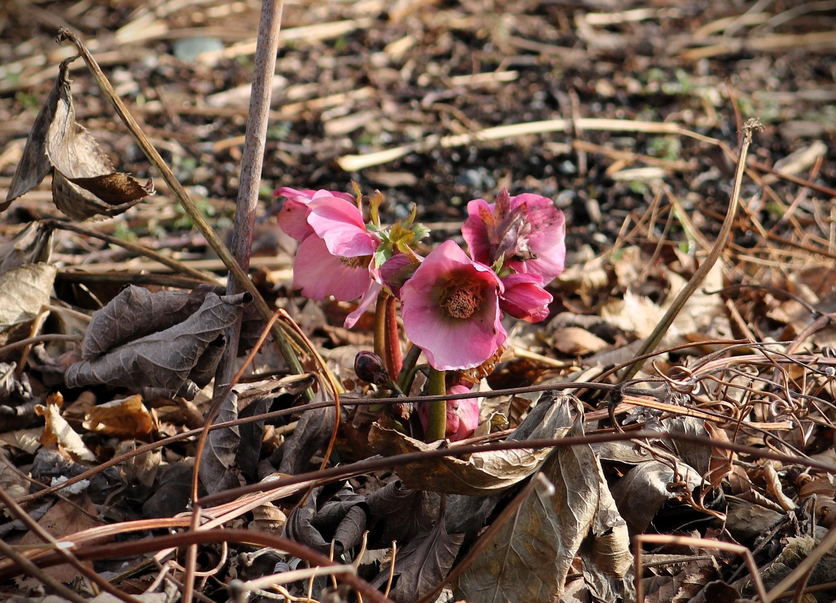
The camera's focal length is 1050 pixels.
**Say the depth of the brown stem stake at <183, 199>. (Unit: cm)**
51.3

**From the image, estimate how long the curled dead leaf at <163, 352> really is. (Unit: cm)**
9.5

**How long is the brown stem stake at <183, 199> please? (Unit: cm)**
20.2

